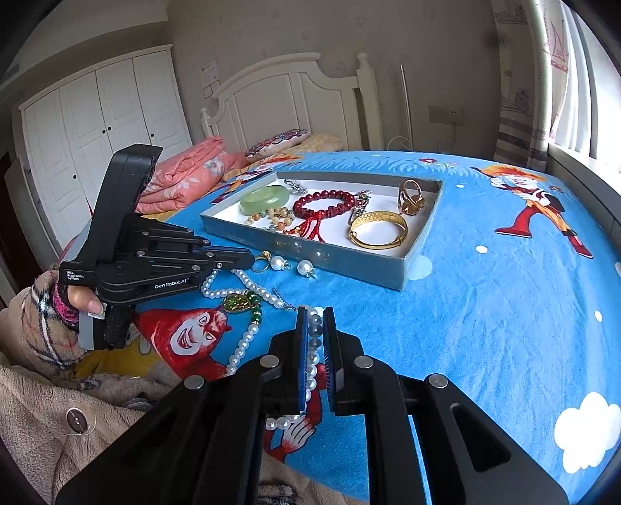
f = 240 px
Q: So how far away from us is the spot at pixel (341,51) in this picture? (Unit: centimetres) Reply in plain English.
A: The depth of the spot at pixel (341,51) is 93.4 centimetres.
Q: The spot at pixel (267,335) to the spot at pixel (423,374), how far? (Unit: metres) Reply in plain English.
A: Straight-line distance, the spot at pixel (267,335) to the spot at pixel (423,374): 0.110 metres.
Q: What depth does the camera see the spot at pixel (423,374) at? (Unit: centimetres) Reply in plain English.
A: The spot at pixel (423,374) appears at a camera distance of 11.9 centimetres.
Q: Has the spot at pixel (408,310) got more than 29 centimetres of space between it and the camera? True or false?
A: false
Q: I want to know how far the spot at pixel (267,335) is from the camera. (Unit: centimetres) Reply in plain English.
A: The estimated depth of the spot at pixel (267,335) from the camera is 16.7 centimetres.
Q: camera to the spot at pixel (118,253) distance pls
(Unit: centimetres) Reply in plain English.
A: The distance between the lens and the spot at pixel (118,253) is 13.9 centimetres.
